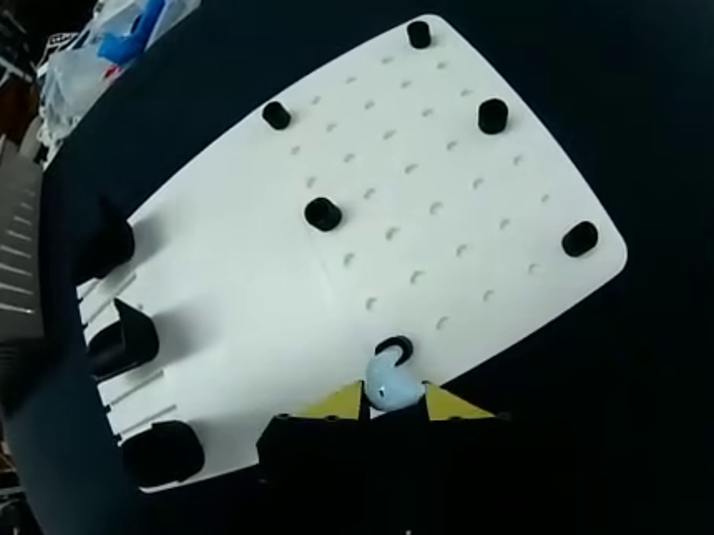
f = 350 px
I want the one farther from the camera, the spot at <206, 4> or the spot at <656, 319>.
spot at <206, 4>
Estimate the camera's range to the spot at <581, 160>. Answer in cm. A rough figure will do. Just the number.
12
Tell me: the spot at <454, 230> or the spot at <133, 289>, which is nearer the camera?
spot at <454, 230>
From the spot at <133, 289>, how far is the spot at <454, 230> (cm)? A rough figure will do. Just the number.
18
Compute the depth of the spot at <327, 348> in camera coordinates. Answer in cm. A rough figure will do. Just the number.
14
How far into the scene is the spot at <538, 260>, counting from the camera (cm)? A rough figure will do. Just the number.
12
Between the spot at <581, 160> and the spot at <656, 319>, how far is it (cm)? A rough figure will do. Just the number.
8
